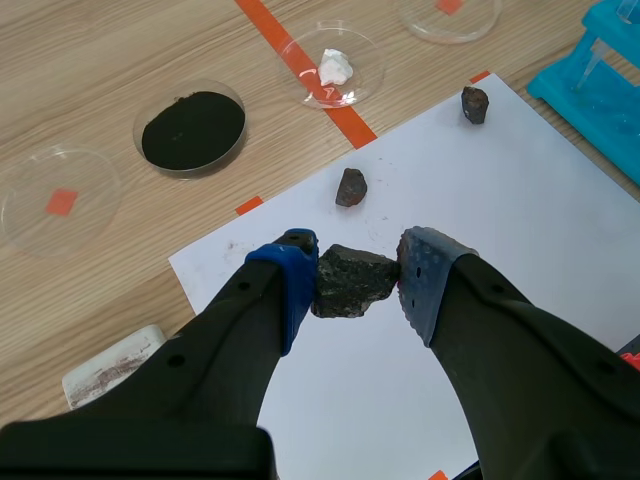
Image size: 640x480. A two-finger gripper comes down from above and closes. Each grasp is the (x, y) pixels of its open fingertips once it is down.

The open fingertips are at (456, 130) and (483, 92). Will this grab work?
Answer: Yes

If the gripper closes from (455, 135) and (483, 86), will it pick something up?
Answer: Yes

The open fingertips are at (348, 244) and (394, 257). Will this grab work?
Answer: No

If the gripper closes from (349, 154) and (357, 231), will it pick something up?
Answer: Yes

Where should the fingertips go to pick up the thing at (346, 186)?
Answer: [[326, 185], [380, 201]]

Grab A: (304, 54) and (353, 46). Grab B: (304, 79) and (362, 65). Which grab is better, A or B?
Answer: B

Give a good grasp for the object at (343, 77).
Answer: [[306, 73], [363, 71]]

